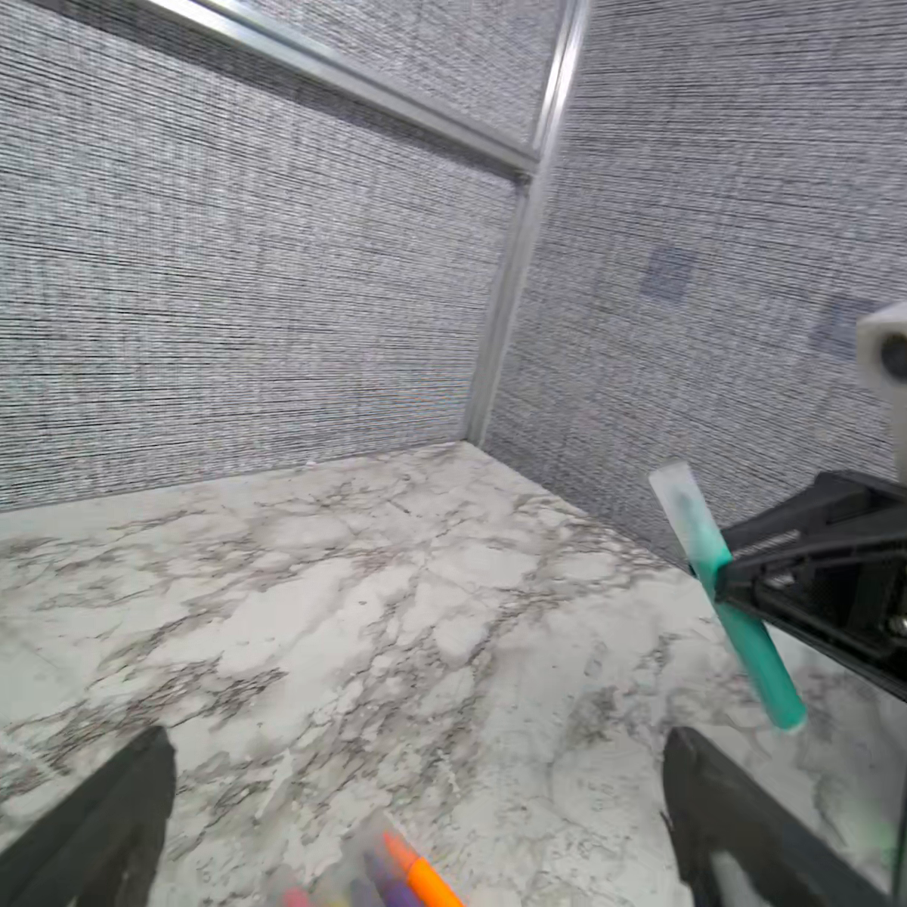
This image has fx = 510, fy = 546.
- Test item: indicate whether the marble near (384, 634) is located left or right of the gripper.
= left
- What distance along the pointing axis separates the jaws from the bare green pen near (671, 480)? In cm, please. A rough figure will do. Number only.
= 11
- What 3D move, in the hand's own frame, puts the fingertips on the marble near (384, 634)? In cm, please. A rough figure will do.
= 3 to the left, 26 down, 29 forward
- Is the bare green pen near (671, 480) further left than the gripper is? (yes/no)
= no
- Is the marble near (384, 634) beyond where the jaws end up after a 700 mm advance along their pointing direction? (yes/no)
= no
